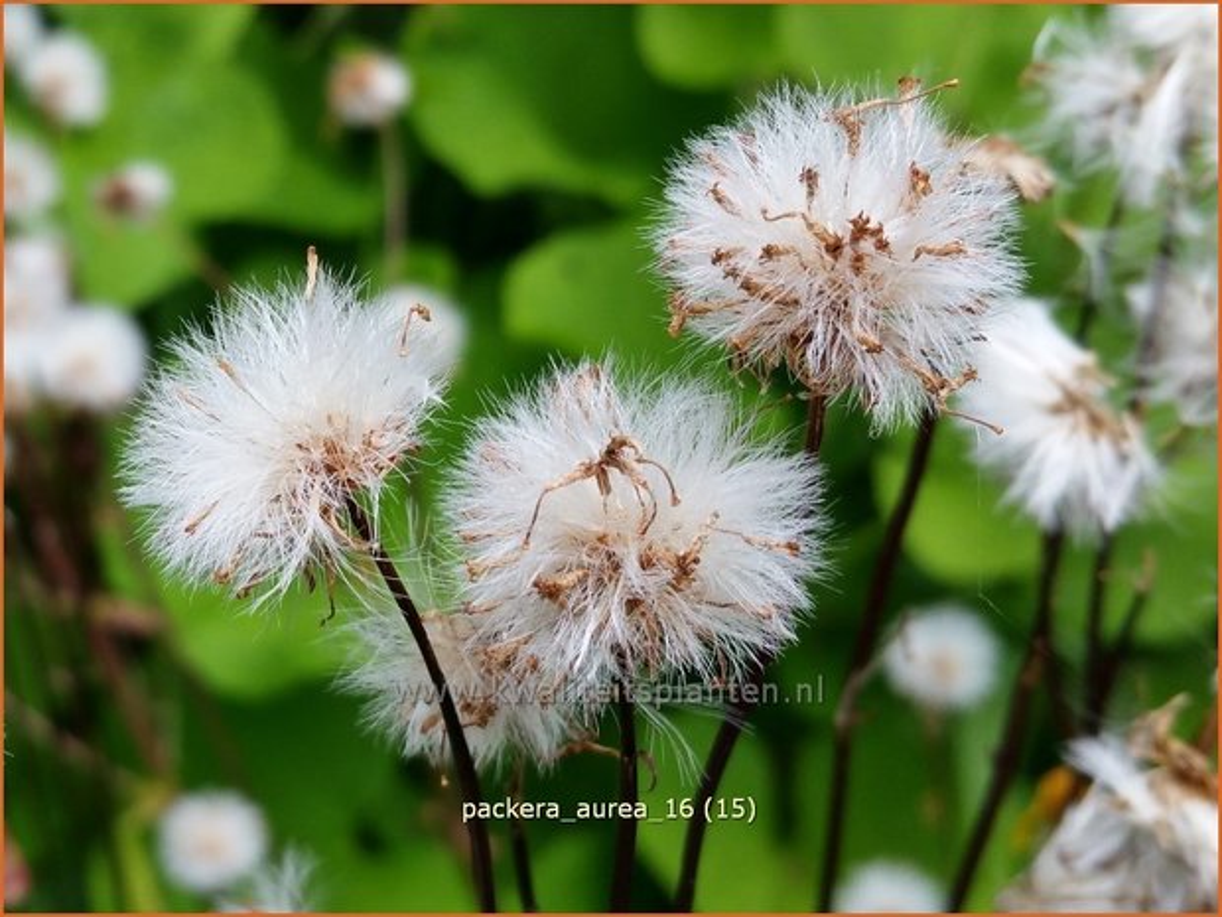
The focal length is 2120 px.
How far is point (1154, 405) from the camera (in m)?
0.139
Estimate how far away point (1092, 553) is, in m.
0.139
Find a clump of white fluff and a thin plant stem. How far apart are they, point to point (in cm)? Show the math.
Clump of white fluff: pixel (631, 529), depth ≈ 9.6 cm
Thin plant stem: pixel (734, 716), depth ≈ 10.0 cm
Difference across the image ≈ 1.0 cm
Depth difference = 10.0 − 9.6 = 0.4 cm
Distance = √(difference across the image² + depth difference²) = √(1.0² + 0.4²) = 1.1 cm
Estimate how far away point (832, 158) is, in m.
0.098
